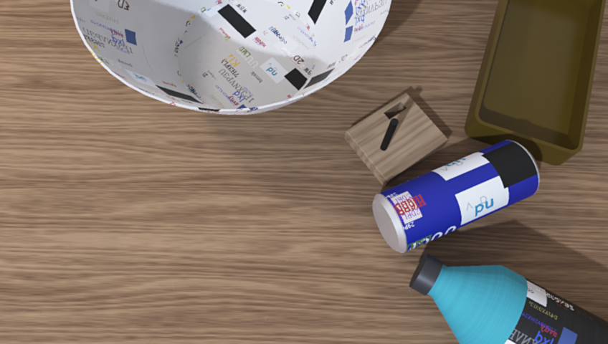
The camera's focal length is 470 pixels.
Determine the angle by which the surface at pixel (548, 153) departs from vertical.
roughly 0°
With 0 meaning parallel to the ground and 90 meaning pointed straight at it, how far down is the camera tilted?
roughly 68°
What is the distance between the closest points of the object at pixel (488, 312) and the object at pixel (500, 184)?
roughly 0.9 cm
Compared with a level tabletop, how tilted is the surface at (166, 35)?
roughly 60°
